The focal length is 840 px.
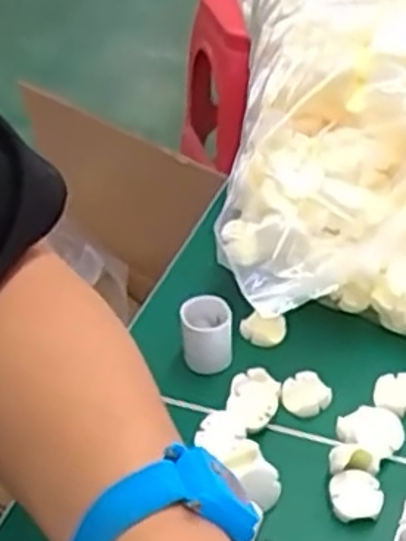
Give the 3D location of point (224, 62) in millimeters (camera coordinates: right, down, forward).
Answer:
(40, -388, 1606)

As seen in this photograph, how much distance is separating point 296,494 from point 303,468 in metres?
0.018

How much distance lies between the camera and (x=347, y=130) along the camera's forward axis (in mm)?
510

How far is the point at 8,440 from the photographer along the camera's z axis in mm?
341

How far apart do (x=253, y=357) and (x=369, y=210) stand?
4.39 inches

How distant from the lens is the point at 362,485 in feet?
1.360

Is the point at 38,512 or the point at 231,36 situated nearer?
the point at 38,512

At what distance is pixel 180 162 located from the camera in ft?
2.985

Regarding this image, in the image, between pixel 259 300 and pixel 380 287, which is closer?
pixel 259 300

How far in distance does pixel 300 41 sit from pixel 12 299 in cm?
29.5

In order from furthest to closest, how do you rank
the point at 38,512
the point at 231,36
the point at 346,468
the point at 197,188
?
the point at 231,36 > the point at 197,188 > the point at 346,468 > the point at 38,512

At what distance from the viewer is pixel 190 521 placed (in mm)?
274

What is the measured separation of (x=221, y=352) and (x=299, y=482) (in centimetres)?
9.4

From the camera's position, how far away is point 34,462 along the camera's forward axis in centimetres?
32.8

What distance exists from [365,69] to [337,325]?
6.13 inches

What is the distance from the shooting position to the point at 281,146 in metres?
0.505

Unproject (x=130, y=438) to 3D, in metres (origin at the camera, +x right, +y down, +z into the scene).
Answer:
(-0.026, 0.061, 0.299)

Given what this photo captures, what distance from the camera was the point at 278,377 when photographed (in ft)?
1.578

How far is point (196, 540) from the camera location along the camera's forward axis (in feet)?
0.878

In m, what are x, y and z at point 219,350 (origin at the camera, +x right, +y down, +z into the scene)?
(0.010, 0.046, 0.484)

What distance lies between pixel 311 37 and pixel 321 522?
0.310 metres

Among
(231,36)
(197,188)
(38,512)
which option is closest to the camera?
(38,512)

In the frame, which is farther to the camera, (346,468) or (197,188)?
(197,188)
